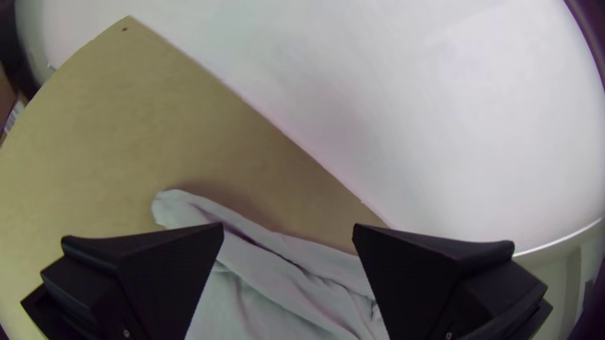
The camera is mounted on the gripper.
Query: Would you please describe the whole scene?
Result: A pale, wrinkled piece of cloth lies on a tan surface, with two black gripper fingers reaching in from the bottom of the view. A large, smooth white surface fills the upper right, meeting the tan one along a straight diagonal edge. The wide-angle view curves and darkens towards the corners.
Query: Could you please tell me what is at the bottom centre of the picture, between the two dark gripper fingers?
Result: A crumpled pale grey cloth
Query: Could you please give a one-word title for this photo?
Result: Fabric
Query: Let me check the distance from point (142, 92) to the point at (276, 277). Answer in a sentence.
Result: Measured in 3D, the distance from point (142, 92) to the point at (276, 277) is 27.7 cm.
